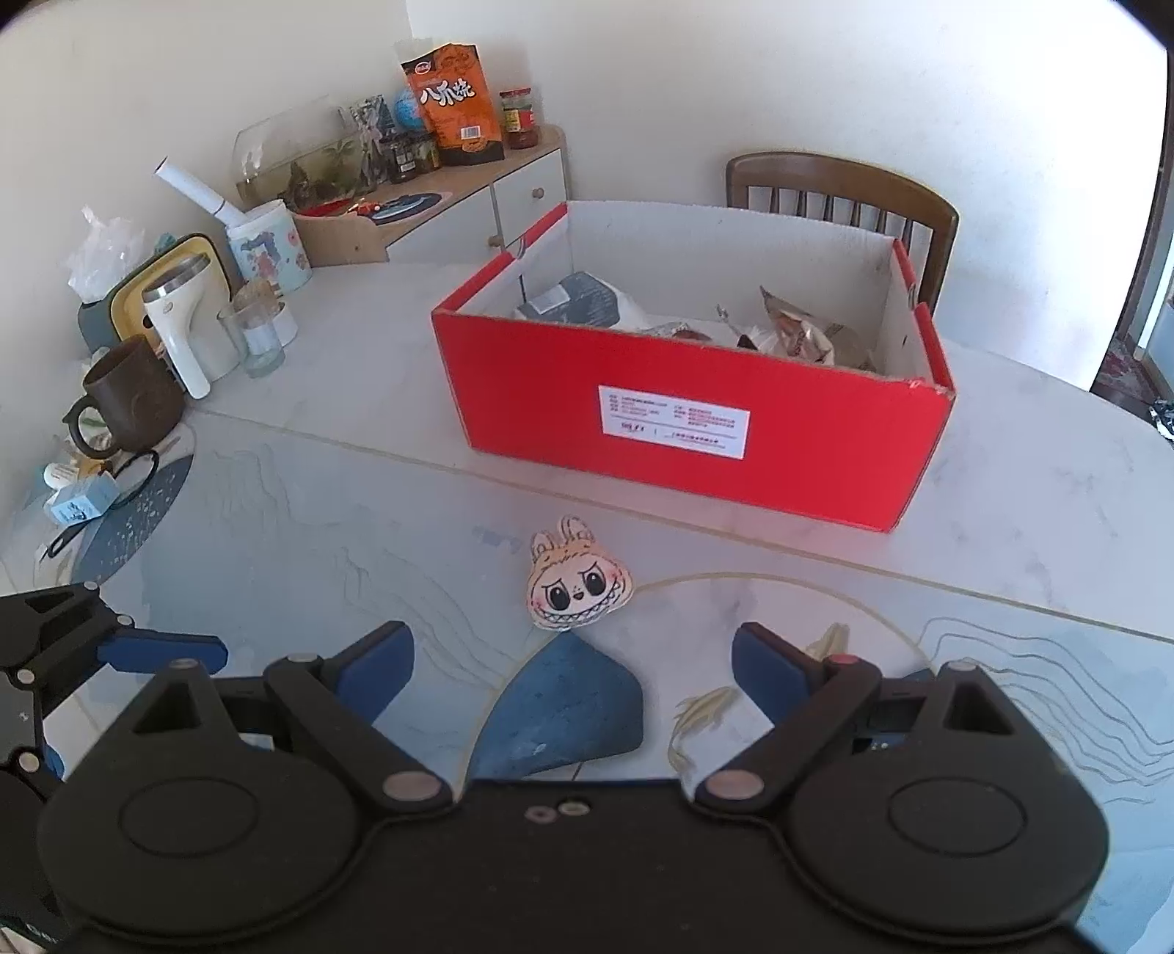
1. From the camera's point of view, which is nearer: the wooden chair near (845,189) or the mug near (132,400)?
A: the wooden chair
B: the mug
B
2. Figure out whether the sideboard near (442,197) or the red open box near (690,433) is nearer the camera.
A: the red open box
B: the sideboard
A
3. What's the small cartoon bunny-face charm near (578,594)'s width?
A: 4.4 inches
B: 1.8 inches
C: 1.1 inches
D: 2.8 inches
B
